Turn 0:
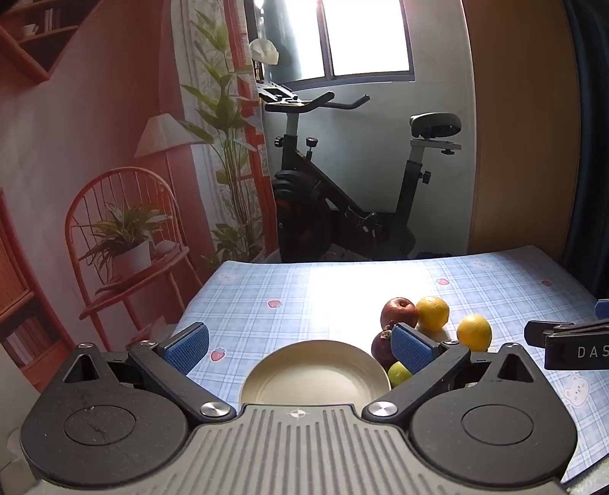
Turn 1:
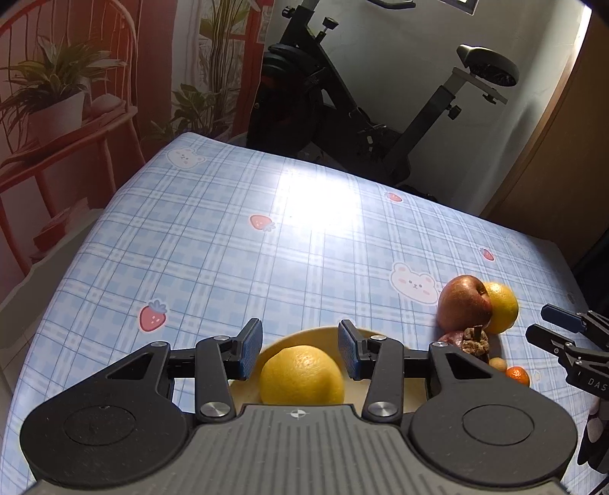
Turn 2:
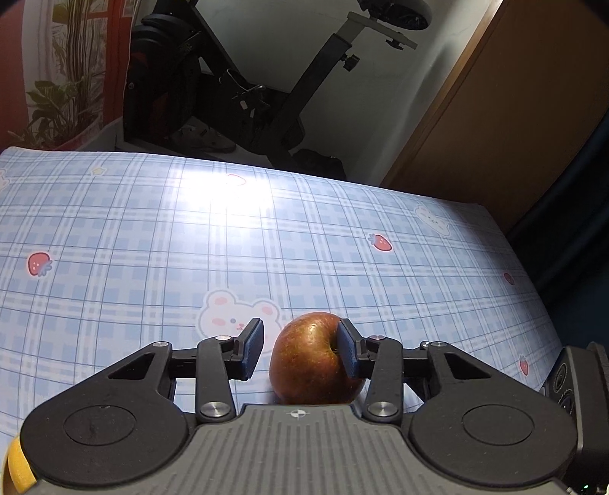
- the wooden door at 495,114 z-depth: 14 inches
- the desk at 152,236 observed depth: 9 inches
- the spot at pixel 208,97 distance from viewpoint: 31 inches
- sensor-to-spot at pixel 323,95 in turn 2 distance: 38 inches
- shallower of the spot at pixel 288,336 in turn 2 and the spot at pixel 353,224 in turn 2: The spot at pixel 288,336 in turn 2
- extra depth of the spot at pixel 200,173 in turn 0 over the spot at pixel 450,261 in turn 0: 12 inches
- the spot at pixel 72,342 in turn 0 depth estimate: 23 inches
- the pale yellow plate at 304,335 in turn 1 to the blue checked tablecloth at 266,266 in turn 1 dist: 4 inches
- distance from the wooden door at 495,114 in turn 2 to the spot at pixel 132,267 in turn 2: 22 inches
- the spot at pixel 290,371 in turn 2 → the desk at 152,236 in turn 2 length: 6 inches
